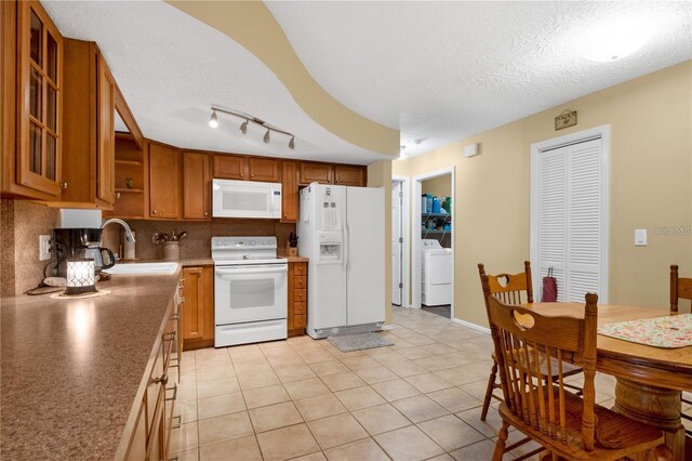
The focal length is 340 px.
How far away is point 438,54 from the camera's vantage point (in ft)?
7.70

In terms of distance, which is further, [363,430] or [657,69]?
[657,69]

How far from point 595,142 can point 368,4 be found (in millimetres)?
2451

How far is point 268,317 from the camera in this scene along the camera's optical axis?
368 centimetres

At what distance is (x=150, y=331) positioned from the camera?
1.04 m

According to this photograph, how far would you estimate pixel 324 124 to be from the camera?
2953 mm

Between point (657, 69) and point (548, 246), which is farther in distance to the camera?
point (548, 246)

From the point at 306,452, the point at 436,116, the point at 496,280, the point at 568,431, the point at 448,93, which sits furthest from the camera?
the point at 436,116

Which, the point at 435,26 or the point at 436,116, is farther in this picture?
the point at 436,116

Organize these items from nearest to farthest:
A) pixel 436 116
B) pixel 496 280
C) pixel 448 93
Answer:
pixel 496 280, pixel 448 93, pixel 436 116

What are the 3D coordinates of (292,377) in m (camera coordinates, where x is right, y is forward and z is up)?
(-0.44, 2.79, -1.22)

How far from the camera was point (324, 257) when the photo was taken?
383 cm

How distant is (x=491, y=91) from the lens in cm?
296

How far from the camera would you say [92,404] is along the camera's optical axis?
611 millimetres

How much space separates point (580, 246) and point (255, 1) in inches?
128

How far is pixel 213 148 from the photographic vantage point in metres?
3.69

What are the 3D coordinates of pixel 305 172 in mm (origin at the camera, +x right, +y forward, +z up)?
(-510, 4219, 728)

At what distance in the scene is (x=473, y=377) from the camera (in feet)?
9.12

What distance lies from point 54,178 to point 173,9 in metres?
0.91

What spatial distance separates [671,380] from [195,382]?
286 cm

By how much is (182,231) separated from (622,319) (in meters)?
4.02

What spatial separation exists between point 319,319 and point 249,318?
0.76 metres

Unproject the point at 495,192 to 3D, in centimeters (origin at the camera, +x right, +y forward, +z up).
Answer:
(175, 393, 45)
